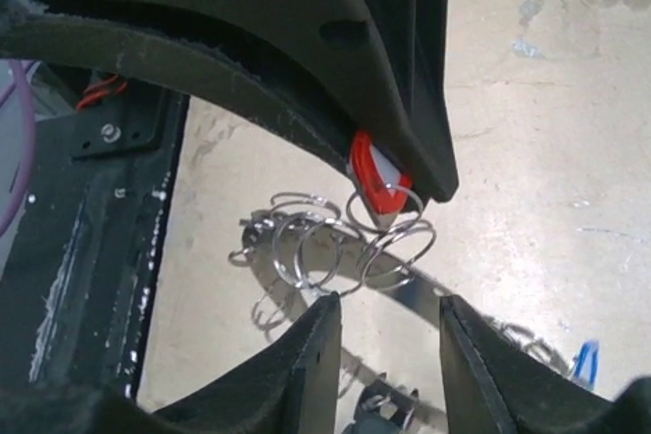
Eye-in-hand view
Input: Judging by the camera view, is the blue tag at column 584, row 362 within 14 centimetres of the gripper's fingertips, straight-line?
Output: No
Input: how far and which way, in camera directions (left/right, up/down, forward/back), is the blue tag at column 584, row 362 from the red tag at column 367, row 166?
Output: Right: 10 centimetres, down: 9 centimetres, forward: 16 centimetres
